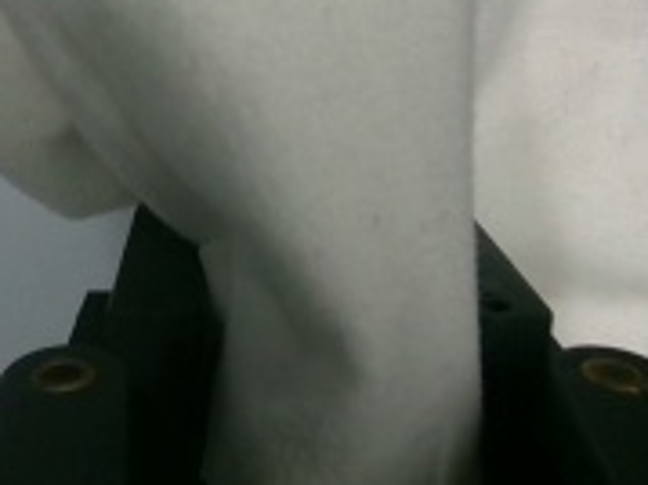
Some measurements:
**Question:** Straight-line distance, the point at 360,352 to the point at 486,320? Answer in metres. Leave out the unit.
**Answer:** 0.017

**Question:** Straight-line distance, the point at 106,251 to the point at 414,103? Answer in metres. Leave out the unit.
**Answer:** 0.169

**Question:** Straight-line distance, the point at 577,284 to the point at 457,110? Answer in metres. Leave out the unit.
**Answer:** 0.088

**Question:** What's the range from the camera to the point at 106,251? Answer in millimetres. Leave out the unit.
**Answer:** 220

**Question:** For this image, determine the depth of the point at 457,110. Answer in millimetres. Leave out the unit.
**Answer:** 69

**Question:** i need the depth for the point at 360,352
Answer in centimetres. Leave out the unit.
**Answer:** 7.1

